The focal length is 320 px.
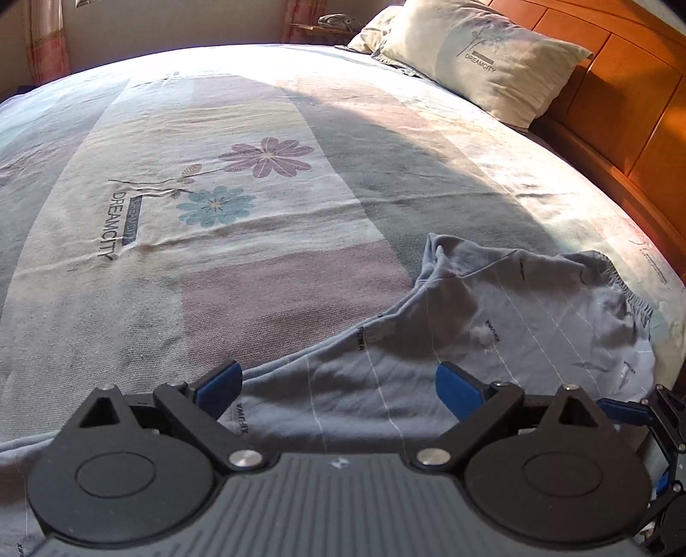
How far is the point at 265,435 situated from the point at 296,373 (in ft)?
0.130

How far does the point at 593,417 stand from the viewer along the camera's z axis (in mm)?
60

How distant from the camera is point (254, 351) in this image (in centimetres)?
18.8

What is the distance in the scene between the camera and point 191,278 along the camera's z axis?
0.216m

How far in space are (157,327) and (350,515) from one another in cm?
18.5

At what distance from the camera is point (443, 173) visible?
0.391 meters

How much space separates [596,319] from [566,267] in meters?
0.068

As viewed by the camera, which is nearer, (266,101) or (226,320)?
(226,320)

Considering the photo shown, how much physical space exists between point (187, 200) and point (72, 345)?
17.1 cm

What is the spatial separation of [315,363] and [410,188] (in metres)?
0.246

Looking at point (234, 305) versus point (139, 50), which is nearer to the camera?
point (234, 305)

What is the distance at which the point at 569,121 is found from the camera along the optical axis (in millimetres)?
645

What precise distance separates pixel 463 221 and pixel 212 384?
296 millimetres

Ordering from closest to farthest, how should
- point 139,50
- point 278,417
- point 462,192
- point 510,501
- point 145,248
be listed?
point 510,501, point 278,417, point 145,248, point 462,192, point 139,50

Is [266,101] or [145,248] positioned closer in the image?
[145,248]

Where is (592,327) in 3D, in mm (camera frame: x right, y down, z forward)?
(258, 39, 248)

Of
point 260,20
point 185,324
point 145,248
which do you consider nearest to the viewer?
point 185,324

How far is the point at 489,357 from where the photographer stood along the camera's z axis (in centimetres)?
21.0

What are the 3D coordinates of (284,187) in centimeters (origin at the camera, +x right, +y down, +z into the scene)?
(-5.6, -10.3, 30.9)

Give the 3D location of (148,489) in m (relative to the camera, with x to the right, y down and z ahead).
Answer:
(-0.037, 0.039, 0.045)

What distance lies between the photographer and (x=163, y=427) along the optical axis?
7.9 cm

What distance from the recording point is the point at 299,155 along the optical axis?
14.04 inches

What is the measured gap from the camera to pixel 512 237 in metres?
0.324
